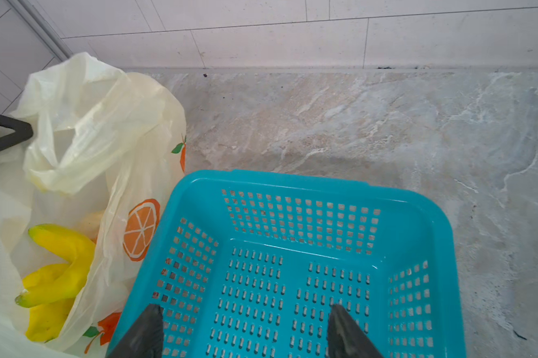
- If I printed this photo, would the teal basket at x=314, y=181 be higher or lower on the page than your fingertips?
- Higher.
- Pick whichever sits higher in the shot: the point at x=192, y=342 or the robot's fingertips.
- The robot's fingertips.
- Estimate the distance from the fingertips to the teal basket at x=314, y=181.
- 7.6 inches.
